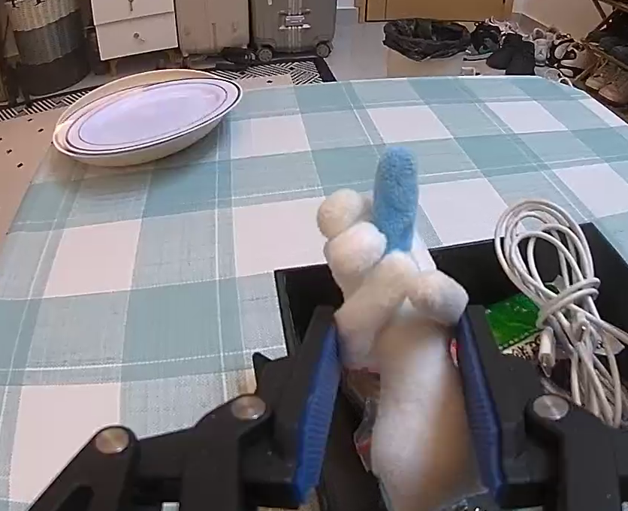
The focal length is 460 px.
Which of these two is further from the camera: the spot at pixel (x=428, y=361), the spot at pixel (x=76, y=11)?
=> the spot at pixel (x=76, y=11)
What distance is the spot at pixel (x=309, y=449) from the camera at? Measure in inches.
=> approximately 3.2in
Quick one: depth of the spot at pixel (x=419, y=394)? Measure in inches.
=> approximately 4.2in
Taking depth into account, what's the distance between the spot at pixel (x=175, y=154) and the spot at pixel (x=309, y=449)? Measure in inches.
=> approximately 15.5in
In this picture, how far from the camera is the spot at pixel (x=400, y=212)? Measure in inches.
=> approximately 4.8in
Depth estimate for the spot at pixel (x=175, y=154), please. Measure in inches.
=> approximately 16.9in
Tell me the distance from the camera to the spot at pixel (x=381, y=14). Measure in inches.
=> approximately 85.9in
